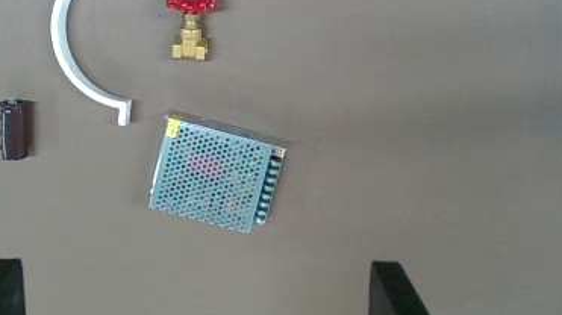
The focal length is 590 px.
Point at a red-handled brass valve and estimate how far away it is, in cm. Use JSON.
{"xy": [193, 0], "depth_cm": 58.0}
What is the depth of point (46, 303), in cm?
67.7
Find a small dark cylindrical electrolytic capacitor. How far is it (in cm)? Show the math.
Location: (14, 111)
Edge pixels: (14, 99), (14, 159)
Apparent size = 159 - 99 = 60 px
True size ≈ 6.5 cm
Depth = focal length · true size / apparent size = 590 · 6.5 / 60 = 63.9 cm
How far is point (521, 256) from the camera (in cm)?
63.4
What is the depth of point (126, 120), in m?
0.620
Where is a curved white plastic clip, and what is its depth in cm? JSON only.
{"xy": [62, 5], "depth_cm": 61.2}
